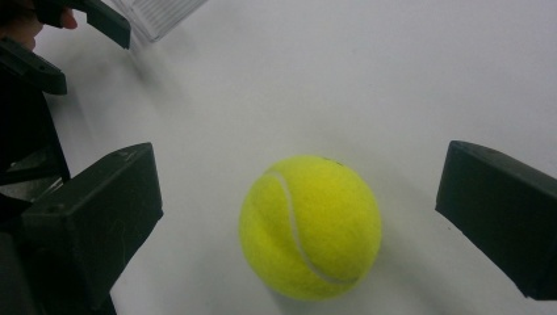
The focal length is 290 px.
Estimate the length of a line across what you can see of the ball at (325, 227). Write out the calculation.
Real size: about 6.0 cm
Edges: (239, 227), (380, 227)
Size in pixels = 380 - 239 = 141 px
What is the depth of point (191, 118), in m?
0.24
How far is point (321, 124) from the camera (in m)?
0.20
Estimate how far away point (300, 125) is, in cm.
20.0
